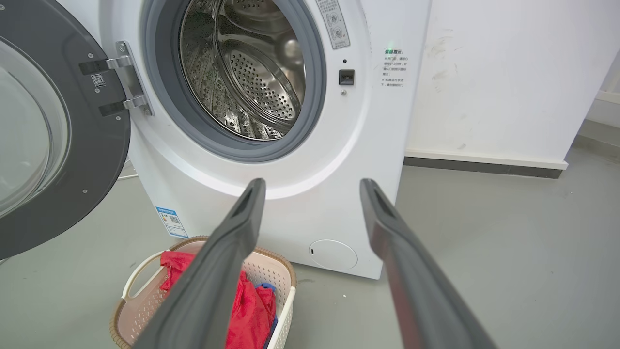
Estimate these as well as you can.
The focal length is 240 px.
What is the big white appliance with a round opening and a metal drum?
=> A front-loading washing machine
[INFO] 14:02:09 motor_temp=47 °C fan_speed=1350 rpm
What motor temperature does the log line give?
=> The log line gives a motor temperature of 47 °C.
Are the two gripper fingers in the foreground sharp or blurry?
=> Somewhat blurry
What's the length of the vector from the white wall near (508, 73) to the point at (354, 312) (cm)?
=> approx. 87.1 cm
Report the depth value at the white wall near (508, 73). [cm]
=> approx. 76.2 cm
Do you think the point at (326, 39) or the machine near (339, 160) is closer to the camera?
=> the point at (326, 39)
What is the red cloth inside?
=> A laundry basket
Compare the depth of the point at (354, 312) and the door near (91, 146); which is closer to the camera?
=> the door near (91, 146)
